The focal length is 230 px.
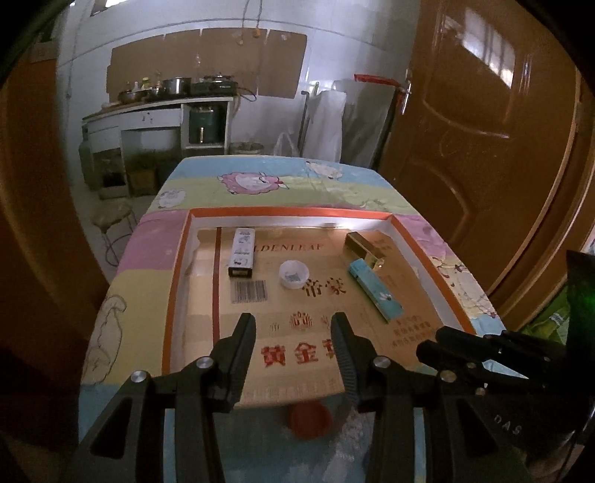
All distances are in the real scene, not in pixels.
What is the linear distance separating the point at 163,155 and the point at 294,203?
68.19 inches

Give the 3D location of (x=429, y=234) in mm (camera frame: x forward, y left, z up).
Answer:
(391, -264, 49)

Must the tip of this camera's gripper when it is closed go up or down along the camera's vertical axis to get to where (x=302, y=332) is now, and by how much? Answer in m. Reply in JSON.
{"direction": "down", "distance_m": 0.032}

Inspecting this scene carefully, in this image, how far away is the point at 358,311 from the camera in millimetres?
227

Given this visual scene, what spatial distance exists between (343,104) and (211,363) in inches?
58.83

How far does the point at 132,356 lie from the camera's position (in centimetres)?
14.8

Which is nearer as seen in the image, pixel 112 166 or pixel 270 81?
pixel 112 166

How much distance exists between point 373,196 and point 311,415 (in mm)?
443

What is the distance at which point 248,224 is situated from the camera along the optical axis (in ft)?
0.975

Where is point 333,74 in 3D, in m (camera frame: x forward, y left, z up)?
(1.537, -0.350, 1.669)

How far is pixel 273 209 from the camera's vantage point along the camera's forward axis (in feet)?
0.959

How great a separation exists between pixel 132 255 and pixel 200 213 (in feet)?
0.340

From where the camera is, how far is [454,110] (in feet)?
1.725

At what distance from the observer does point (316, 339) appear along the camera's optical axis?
199 millimetres

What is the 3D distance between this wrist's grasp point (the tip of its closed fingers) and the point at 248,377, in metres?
0.077

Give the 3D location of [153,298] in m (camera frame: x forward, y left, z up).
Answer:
(0.196, 0.142, -0.039)

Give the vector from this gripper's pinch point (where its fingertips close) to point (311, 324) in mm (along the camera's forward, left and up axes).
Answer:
(78, -16, -26)

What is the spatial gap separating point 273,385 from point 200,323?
85 mm

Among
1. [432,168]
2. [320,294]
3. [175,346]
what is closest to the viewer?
[175,346]

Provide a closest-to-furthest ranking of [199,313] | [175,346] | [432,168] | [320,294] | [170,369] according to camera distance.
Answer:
1. [170,369]
2. [175,346]
3. [199,313]
4. [320,294]
5. [432,168]

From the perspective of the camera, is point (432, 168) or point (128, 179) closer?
point (432, 168)

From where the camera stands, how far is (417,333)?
21.8 cm

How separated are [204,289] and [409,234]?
0.282 metres

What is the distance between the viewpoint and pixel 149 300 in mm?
193

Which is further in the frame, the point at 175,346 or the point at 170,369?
the point at 175,346

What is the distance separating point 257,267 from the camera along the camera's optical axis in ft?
0.819

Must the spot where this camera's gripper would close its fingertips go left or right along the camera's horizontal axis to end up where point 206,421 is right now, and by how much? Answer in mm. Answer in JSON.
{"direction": "left", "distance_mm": 25}
